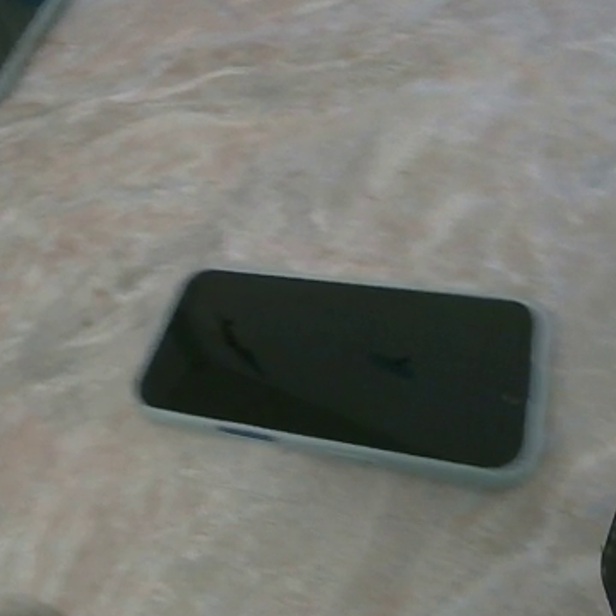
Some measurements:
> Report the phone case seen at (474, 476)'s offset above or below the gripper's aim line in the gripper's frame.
Down 2.9 inches.
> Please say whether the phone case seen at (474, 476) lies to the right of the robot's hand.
Yep.
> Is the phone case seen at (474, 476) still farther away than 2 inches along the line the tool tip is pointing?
Yep.
